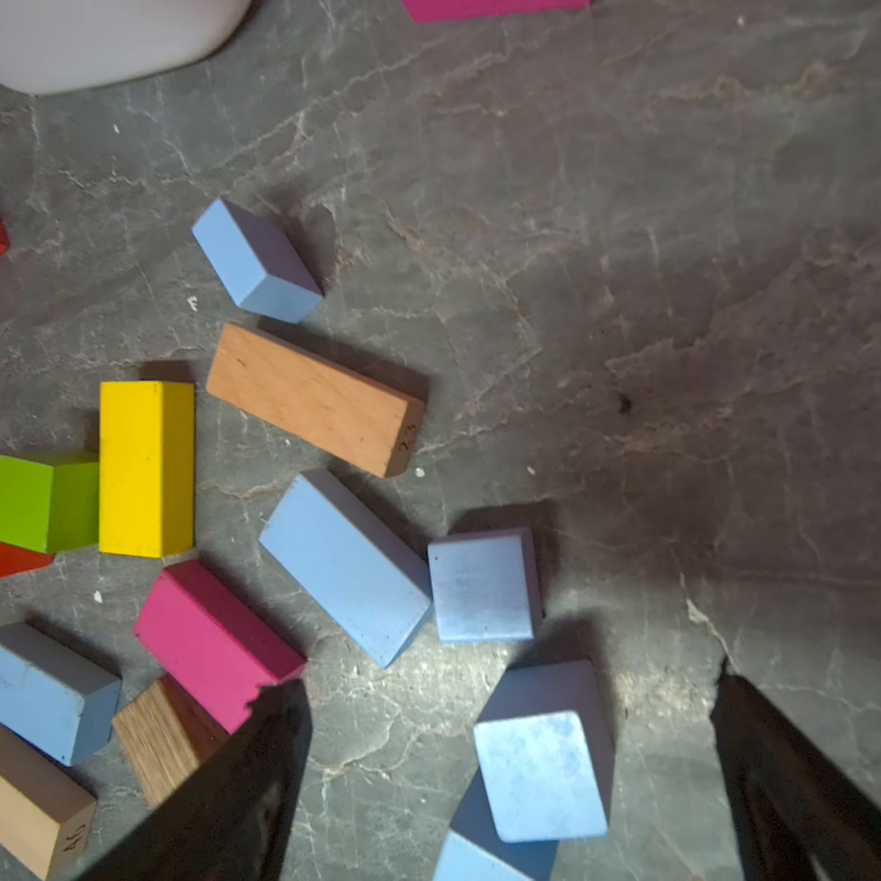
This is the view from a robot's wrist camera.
1. what's the in-plane offset to the wooden block at (361, 420) from the tool tip's line
Move the gripper 0.047 m left and 0.021 m up.
2. what's the in-plane offset to the blue cube at (263, 273) from the tool tip's line
Move the gripper 0.075 m left and 0.061 m up.
3. What advance is still needed to bring the fingertips level with the wooden block at (361, 420)?
Estimated 0.079 m.
4. distance from fingertips to the long blue block at (346, 558)?
0.082 m, roughly.
5. Would a 0.05 m advance of the TCP along its approach vector fall short of the blue cube at (263, 273)? (Y/N)
Y
